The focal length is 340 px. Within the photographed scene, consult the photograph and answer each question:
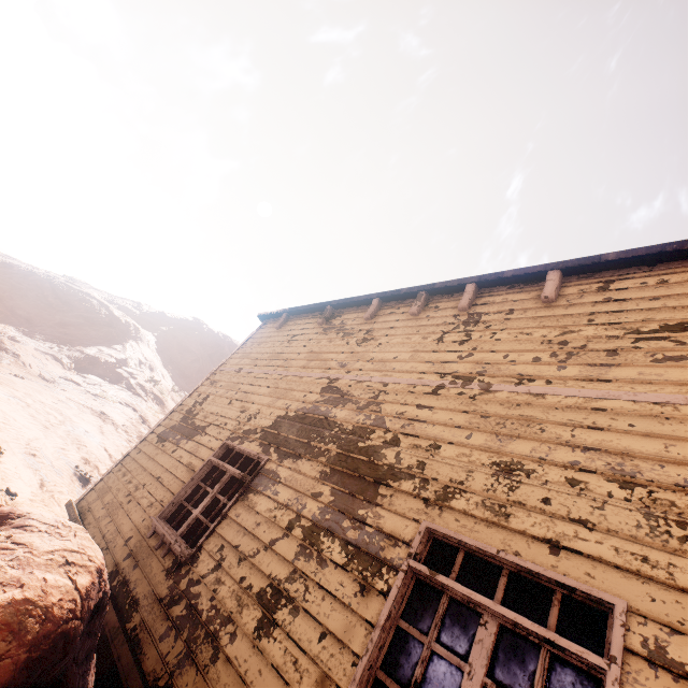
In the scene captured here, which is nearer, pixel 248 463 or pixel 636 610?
pixel 636 610

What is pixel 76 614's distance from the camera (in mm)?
2195

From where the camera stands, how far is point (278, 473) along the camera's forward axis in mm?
4594

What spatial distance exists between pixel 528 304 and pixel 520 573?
3353 mm

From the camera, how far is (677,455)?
2.50 m

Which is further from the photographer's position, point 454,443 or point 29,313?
point 29,313

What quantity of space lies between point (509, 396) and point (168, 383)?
35.7 m

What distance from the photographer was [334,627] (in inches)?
109

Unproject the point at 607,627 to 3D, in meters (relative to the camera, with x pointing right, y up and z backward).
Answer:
(1.57, -1.69, -2.05)

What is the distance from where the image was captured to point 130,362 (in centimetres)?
2825

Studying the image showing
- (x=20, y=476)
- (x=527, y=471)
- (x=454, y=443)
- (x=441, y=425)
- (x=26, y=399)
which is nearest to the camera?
(x=527, y=471)

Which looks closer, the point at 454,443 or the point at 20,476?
the point at 454,443

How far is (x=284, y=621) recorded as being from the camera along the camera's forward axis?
3010 millimetres

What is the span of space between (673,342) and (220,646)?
5.02 meters

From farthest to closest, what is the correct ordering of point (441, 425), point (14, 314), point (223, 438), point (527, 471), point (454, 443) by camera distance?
1. point (14, 314)
2. point (223, 438)
3. point (441, 425)
4. point (454, 443)
5. point (527, 471)

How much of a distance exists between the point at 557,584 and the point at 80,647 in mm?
3238

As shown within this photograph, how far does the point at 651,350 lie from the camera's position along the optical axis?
3.25m

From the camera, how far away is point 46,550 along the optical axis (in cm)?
235

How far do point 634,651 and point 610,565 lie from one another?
441 mm

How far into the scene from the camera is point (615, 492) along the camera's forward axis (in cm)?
253

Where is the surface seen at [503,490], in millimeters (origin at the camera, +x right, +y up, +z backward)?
(1359, -1249, -2928)

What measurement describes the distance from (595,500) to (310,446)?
318cm

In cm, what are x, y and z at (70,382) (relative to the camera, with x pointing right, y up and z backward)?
(-1624, -227, -2042)
